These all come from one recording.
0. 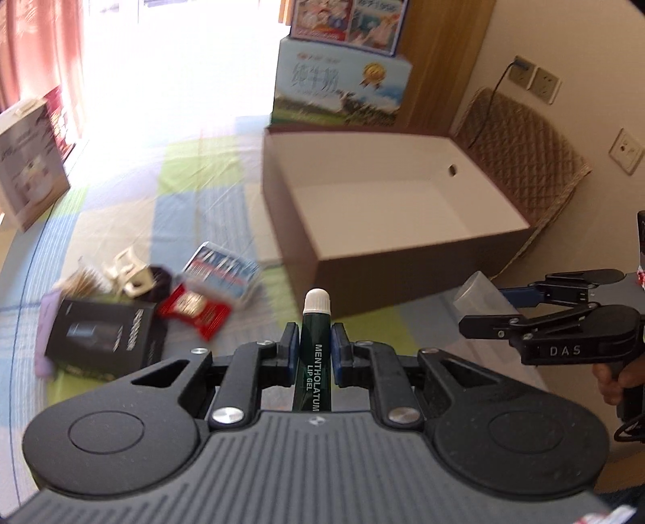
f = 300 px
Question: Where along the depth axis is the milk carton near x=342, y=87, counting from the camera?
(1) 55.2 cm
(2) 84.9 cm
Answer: (1) 55.2 cm

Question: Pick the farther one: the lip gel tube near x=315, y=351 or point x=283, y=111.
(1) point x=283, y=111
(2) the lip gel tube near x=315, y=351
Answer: (1) point x=283, y=111

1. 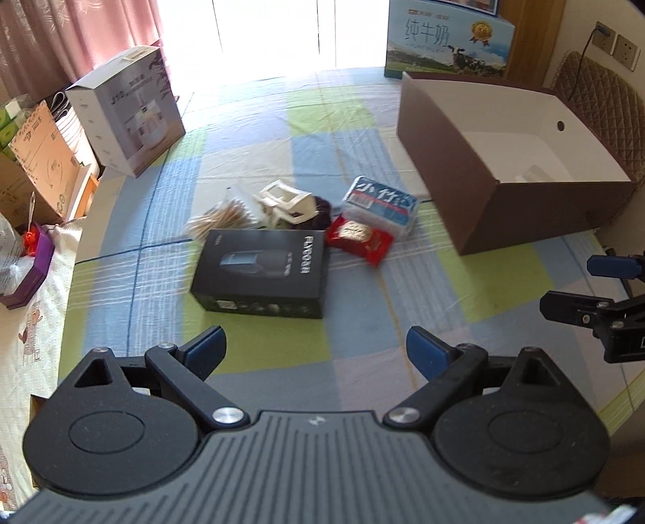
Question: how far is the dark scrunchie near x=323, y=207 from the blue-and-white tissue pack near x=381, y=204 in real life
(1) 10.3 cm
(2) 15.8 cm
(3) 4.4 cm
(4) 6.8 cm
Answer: (4) 6.8 cm

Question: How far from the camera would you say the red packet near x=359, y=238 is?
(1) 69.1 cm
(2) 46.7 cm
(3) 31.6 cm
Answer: (3) 31.6 cm

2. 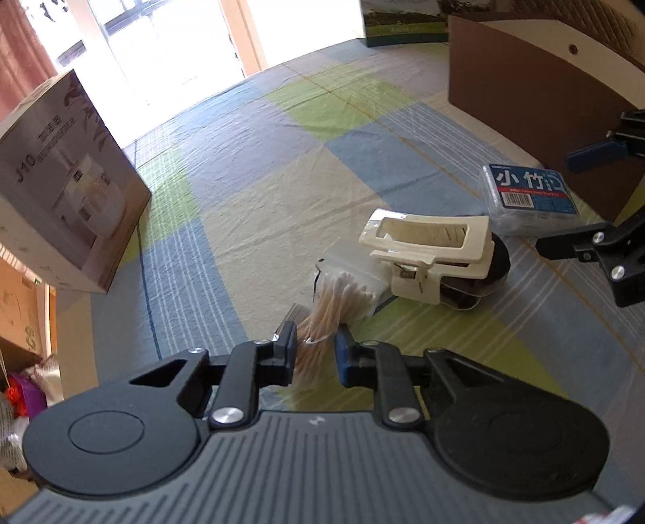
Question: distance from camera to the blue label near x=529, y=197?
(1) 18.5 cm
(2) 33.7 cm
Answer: (1) 18.5 cm

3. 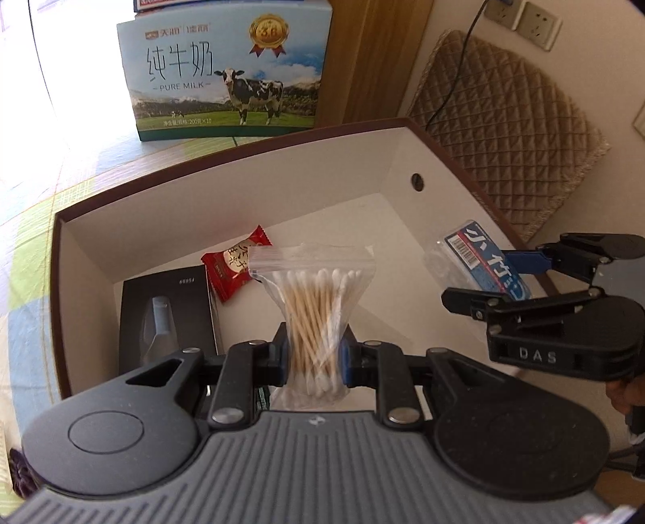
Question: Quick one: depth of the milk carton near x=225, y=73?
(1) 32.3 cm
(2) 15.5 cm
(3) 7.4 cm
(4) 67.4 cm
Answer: (1) 32.3 cm

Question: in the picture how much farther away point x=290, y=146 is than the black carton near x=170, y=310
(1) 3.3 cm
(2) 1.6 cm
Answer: (1) 3.3 cm

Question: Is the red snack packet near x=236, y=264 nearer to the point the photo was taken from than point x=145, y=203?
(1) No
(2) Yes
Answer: (1) No

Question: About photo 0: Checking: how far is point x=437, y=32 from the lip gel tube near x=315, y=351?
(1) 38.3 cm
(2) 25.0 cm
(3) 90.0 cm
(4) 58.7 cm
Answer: (3) 90.0 cm

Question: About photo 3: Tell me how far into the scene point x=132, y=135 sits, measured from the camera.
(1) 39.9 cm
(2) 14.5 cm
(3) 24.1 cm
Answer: (1) 39.9 cm

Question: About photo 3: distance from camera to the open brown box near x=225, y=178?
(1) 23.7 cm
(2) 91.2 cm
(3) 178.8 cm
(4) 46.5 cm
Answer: (1) 23.7 cm

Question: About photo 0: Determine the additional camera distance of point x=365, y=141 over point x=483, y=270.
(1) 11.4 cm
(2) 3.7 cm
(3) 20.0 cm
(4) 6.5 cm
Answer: (4) 6.5 cm

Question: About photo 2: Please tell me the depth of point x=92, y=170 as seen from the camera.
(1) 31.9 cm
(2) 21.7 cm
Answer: (2) 21.7 cm

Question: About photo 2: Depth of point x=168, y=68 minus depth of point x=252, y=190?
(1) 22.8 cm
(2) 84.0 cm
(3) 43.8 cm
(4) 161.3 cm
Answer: (2) 84.0 cm

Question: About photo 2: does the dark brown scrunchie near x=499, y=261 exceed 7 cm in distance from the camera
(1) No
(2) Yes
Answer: (2) Yes

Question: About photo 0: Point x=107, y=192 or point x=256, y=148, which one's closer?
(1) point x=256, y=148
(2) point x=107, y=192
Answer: (2) point x=107, y=192

